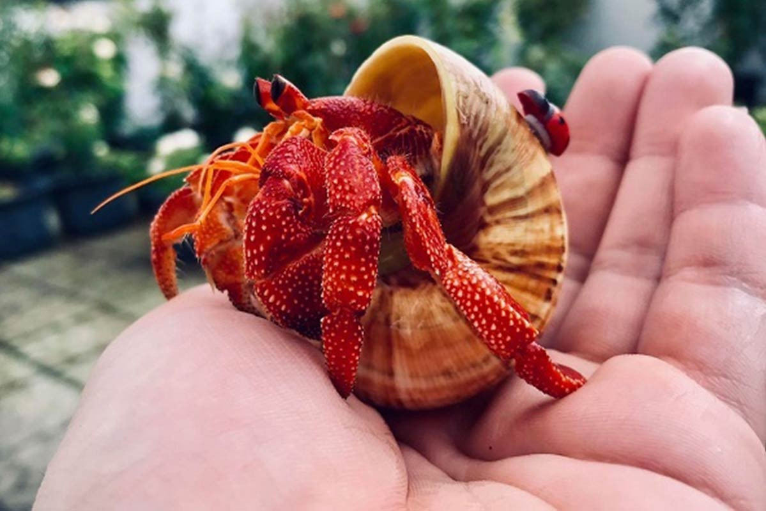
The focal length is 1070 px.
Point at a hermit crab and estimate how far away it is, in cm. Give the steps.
Position in the image: (391, 227)
Edges: (126, 189), (559, 270)
Span in pixels = √((559 − 126)² + (270 − 189)²) = 441 px
True span ≈ 7.5 cm
Depth = focal length × true span / span in pixels = 1070 × 7.5 / 441 = 18.2 cm
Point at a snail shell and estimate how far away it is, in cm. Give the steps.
Position in the image: (474, 220)
Edges: (443, 404), (468, 64)
Span in pixels = √((468 − 443)² + (404 − 64)²) = 341 px
True span ≈ 5.8 cm
Depth = focal length × true span / span in pixels = 1070 × 5.8 / 341 = 18.2 cm
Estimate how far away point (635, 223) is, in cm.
20.9
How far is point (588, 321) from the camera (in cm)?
20.0
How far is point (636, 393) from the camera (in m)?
0.16
